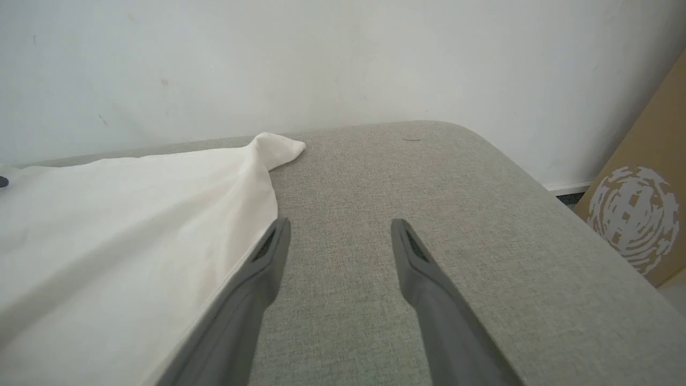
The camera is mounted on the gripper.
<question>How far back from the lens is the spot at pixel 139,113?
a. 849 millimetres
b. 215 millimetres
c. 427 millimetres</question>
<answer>c</answer>
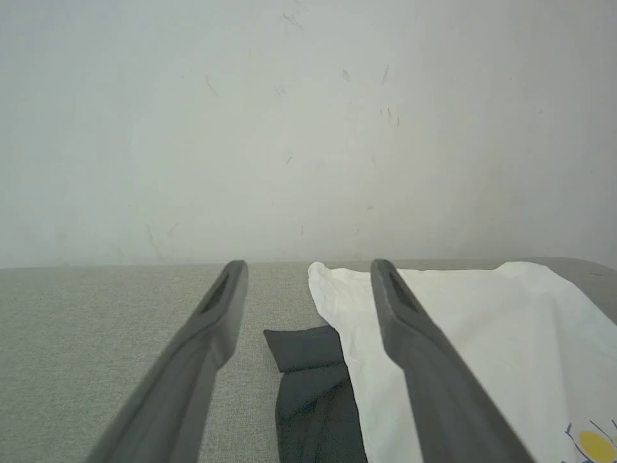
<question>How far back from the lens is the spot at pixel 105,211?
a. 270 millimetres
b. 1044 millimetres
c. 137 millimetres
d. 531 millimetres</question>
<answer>d</answer>
